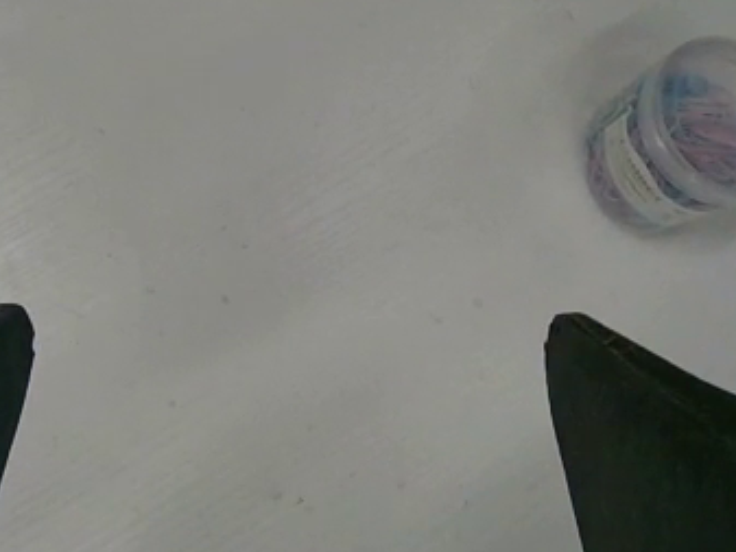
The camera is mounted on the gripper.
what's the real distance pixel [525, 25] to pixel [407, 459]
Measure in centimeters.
Approx. 17.7 cm.
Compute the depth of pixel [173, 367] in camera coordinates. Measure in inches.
Approx. 11.4 in.
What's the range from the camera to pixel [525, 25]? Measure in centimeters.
Approx. 34.4 cm.
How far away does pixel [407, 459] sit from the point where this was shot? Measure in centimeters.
Approx. 30.3 cm.
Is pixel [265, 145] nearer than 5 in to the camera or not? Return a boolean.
False
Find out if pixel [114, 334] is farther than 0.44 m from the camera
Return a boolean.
False
